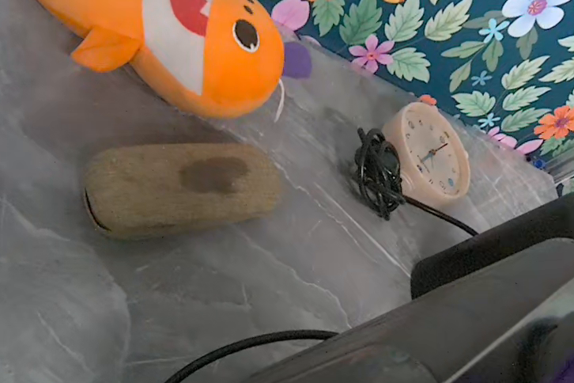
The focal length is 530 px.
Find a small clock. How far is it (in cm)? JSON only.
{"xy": [421, 134], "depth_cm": 65.1}
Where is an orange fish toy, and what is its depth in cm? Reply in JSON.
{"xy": [178, 21], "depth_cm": 38.1}
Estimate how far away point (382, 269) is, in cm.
55.8
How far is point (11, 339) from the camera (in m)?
0.315
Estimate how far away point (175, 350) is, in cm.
37.9
